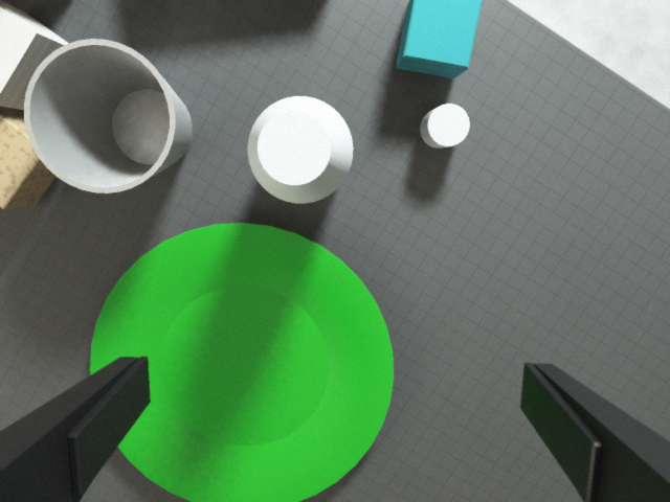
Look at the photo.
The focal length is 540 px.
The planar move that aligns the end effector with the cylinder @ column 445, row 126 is 6.7 cm to the right and 7.5 cm up.
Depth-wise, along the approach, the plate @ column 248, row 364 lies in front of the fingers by 22.9 cm.
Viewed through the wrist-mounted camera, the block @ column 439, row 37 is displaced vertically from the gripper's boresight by 12.5 cm up.
